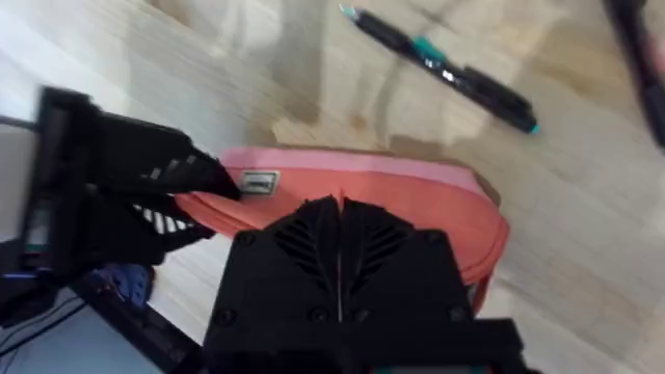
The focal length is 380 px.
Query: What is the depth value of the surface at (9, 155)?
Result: Around 18.2 centimeters.
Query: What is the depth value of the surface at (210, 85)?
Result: Around 32.4 centimeters.
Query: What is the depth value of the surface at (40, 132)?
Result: Around 19.3 centimeters.
